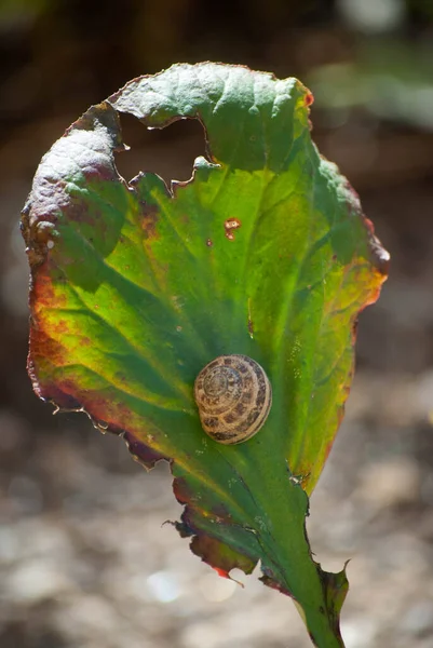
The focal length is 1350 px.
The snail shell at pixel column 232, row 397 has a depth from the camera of 29.1 cm.
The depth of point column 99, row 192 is 28.4 cm.
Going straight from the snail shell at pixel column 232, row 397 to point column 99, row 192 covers 5.2 cm.
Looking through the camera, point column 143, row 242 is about 28.9 cm away.
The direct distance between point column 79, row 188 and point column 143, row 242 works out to 1.9 cm.
